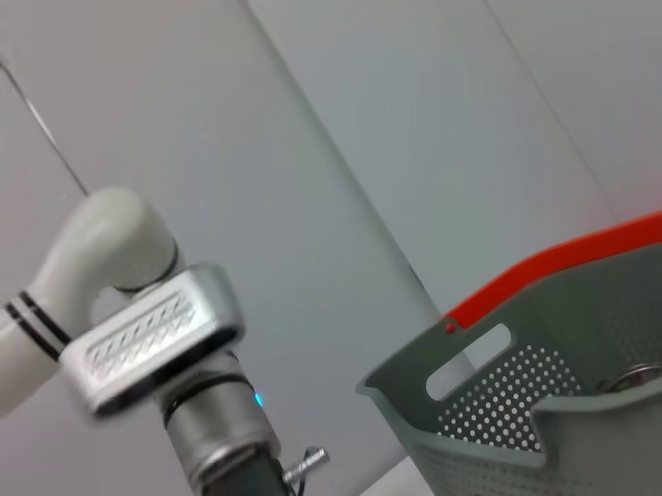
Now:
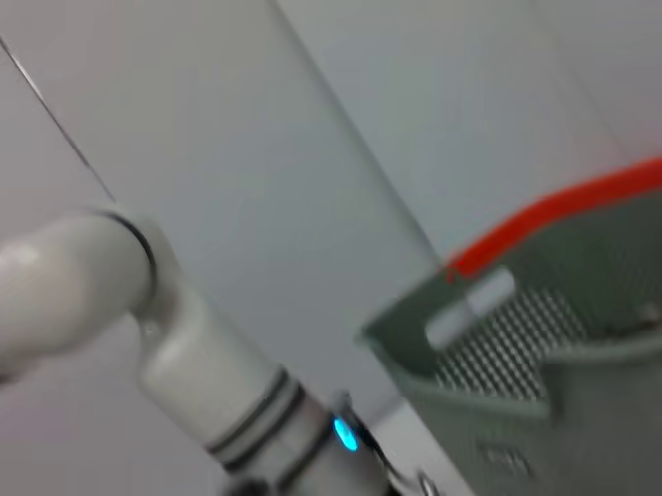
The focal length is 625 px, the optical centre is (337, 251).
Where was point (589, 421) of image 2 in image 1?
[581, 470]
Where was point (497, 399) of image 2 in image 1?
[492, 448]
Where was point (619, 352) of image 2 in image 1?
[608, 405]
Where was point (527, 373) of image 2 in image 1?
[522, 425]
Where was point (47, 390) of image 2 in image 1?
[46, 432]
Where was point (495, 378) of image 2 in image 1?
[492, 430]
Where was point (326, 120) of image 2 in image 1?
[329, 173]
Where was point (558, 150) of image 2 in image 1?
[551, 208]
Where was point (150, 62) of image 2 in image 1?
[162, 115]
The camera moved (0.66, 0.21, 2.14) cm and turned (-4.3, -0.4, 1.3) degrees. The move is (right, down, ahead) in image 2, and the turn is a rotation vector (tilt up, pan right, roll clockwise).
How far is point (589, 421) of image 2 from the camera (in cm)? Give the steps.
In image 1: (581, 470)
Lens distortion: small
Without the rotation = (581, 470) rotated by (4.3, 0.4, -1.3) degrees = (585, 414)
Disparity in y = 414 - 421 = -7 px, too small to triangulate
Depth: about 29.3 cm
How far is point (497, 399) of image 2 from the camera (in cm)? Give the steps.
In image 1: (492, 448)
Lens distortion: small
Without the rotation = (492, 448) rotated by (4.3, 0.4, -1.3) degrees = (497, 394)
Disparity in y = 394 - 399 = -5 px, too small to triangulate
Depth: about 35.7 cm
